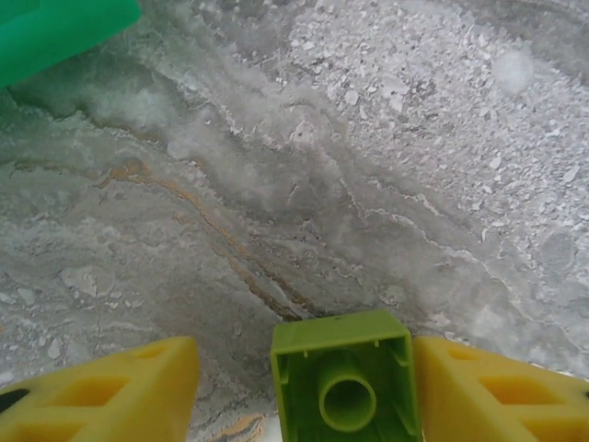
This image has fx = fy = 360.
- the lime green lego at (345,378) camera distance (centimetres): 8
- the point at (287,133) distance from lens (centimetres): 10
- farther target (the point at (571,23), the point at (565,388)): point at (571,23)
